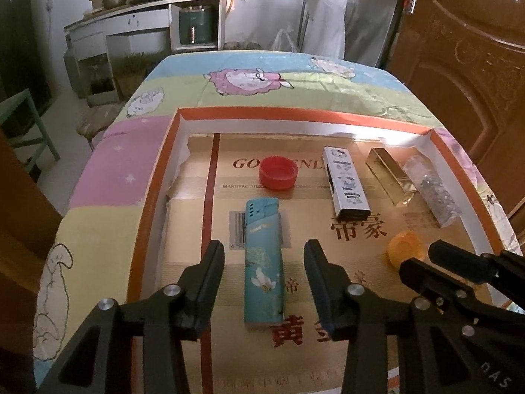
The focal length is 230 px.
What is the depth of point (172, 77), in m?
0.323
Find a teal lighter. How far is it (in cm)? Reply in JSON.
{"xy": [265, 285], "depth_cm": 11.9}
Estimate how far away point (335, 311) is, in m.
0.070
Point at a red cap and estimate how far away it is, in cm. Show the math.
Pixel: (277, 170)
Opposite edges: (259, 172), (297, 172)
Apparent span = 297 − 259 = 38 px
Real span ≈ 3.0 cm
Distance = focal length × real span ÷ apparent span = 230 × 3.0 ÷ 38 = 18.2 cm
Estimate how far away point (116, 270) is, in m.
0.125
